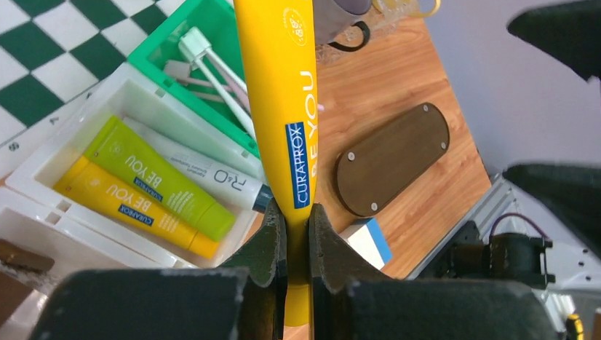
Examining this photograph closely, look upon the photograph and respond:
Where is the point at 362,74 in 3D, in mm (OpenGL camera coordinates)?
(104, 160, -527)

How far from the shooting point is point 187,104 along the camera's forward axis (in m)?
0.273

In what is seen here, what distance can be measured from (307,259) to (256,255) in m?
0.042

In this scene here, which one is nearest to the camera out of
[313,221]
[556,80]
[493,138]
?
[313,221]

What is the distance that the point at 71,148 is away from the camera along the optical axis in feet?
0.795

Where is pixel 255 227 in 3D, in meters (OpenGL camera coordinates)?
(-0.053, -0.067, -0.369)

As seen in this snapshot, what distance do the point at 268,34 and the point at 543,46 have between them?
16.2 cm

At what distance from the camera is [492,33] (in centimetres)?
65.1

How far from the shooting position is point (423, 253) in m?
0.525

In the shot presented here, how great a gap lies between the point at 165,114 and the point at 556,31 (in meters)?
0.283

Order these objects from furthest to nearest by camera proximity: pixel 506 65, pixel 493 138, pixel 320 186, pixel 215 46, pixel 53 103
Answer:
pixel 493 138 → pixel 506 65 → pixel 320 186 → pixel 215 46 → pixel 53 103

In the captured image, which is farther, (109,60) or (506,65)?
(506,65)

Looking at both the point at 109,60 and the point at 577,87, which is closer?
the point at 109,60

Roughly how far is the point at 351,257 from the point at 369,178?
1.245 ft

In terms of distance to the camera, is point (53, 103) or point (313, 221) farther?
point (53, 103)

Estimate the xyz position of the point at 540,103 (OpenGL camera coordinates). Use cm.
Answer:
(49.4, 13.6, -63.6)

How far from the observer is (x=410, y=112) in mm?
538

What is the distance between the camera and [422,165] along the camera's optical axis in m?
0.529

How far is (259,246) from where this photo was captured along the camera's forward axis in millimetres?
91

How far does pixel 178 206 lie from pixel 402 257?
1.196 feet

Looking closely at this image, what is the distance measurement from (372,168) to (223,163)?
0.233 meters

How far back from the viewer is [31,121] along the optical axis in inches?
10.79

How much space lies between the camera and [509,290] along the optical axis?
33 mm
